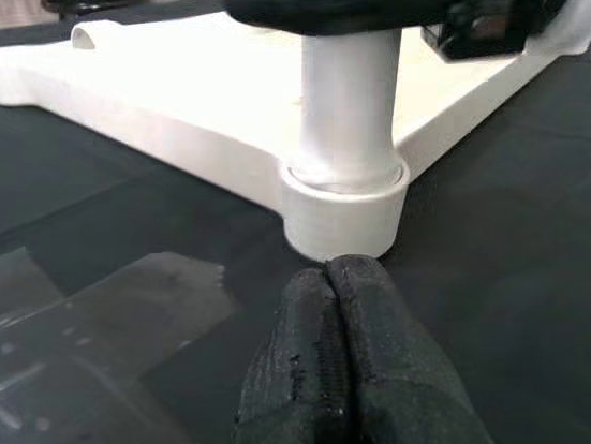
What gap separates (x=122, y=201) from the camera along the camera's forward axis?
0.222 m

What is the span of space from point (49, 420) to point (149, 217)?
10.6cm

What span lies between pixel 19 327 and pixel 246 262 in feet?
0.272

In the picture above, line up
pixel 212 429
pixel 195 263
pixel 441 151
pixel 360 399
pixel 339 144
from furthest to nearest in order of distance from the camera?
pixel 441 151
pixel 195 263
pixel 339 144
pixel 212 429
pixel 360 399

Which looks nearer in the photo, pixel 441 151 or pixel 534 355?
pixel 534 355

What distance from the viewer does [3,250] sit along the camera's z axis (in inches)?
7.39

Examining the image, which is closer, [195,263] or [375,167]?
[375,167]

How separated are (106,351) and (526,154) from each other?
0.245 m

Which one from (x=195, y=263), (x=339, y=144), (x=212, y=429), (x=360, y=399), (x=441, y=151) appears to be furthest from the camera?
(x=441, y=151)

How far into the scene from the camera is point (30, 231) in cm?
20.0

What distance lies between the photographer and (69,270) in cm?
17.6

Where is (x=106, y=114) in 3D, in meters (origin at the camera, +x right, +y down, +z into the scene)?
(-0.109, -0.062, 0.255)

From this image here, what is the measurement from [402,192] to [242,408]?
113 mm

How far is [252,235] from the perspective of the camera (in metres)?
0.196

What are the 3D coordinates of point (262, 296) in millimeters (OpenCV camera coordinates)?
(-12, 28, 164)

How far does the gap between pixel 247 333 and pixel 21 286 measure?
9.2 centimetres

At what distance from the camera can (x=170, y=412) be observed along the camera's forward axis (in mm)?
123

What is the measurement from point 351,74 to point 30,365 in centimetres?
13.2

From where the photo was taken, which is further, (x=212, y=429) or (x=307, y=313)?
(x=212, y=429)

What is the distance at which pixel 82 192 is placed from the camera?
0.230 m

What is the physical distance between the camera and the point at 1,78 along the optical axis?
0.995ft

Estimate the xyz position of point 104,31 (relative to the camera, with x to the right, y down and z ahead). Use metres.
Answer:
(-0.143, -0.143, 0.332)

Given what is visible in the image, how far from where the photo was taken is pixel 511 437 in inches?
4.54
